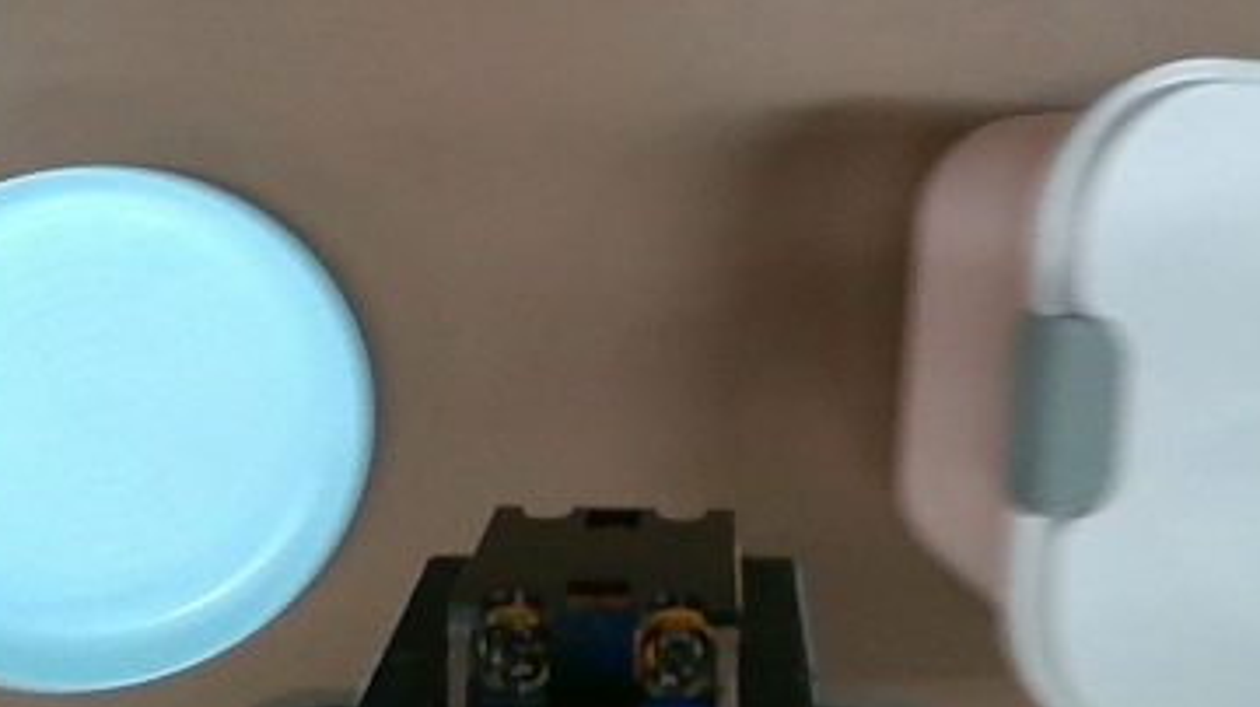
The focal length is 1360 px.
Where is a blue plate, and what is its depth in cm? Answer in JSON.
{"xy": [85, 407], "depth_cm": 48.3}
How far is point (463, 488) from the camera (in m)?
0.532
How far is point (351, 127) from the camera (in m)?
0.511
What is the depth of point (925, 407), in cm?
54.8
